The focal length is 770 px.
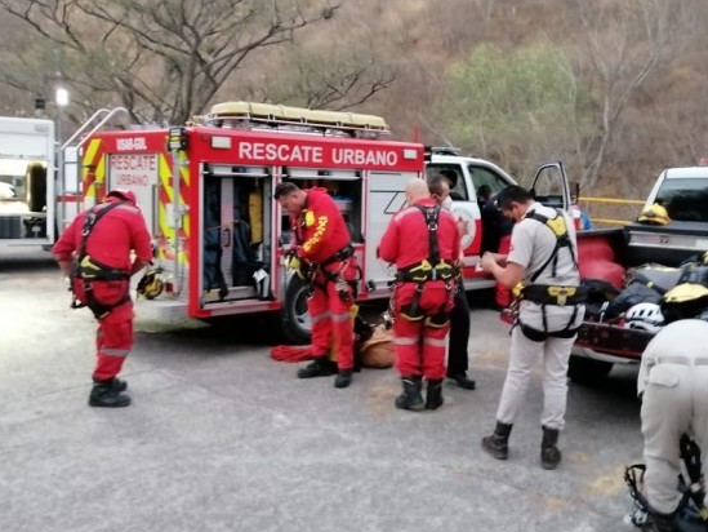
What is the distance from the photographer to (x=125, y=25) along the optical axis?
61.7 ft

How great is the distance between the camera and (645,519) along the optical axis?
345 cm

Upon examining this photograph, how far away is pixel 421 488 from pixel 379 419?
117 centimetres

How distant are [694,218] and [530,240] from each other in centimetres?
321

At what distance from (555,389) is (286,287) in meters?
3.39

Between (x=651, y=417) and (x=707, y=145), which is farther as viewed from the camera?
(x=707, y=145)

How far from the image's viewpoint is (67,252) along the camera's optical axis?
5332mm

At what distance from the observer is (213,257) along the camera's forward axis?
687 centimetres

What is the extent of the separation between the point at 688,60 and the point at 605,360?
24.2 m

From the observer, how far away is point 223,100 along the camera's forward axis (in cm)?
2887

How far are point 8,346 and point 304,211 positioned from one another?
309 cm

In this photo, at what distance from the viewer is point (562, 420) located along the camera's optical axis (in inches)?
166

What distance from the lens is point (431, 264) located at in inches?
206

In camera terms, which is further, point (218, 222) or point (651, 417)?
point (218, 222)

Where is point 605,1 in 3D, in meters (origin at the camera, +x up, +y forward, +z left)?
(10.11, 28.62, -9.64)

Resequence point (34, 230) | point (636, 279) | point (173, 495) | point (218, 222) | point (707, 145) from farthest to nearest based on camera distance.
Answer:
point (707, 145) > point (34, 230) > point (218, 222) > point (636, 279) > point (173, 495)

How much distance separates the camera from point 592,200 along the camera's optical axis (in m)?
13.8

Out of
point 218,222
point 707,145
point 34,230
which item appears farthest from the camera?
point 707,145

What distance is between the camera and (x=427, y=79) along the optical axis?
2963 centimetres

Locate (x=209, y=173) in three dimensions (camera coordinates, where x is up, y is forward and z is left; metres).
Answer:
(0.79, 6.59, 1.22)

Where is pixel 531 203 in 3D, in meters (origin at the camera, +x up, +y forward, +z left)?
(0.36, 4.35, -1.02)

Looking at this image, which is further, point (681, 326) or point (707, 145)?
point (707, 145)

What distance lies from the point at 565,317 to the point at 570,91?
17.9 metres
